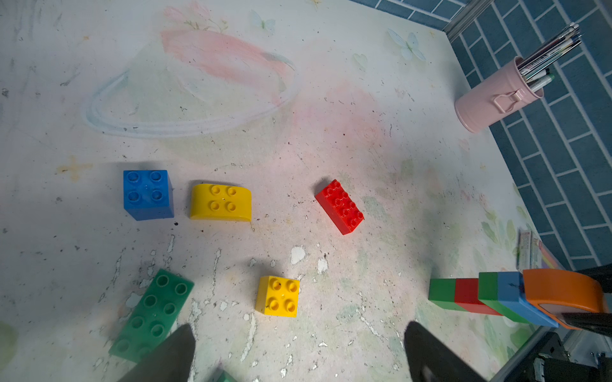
Looking down the gripper's axis, the fingertips are behind the yellow brick at column 220, row 202 by 138 mm.
To point straight at the blue brick at column 147, row 186, the robot's hand shifts in its camera picture up.
To center on the blue brick at column 147, row 186, the arm must translate left.
Along where the gripper points, the separation between its tips and the blue brick at column 147, row 186 is 109 mm.
Seen from the wrist camera, the yellow brick at column 220, row 202 is offset from the fingertips by 82 mm left.
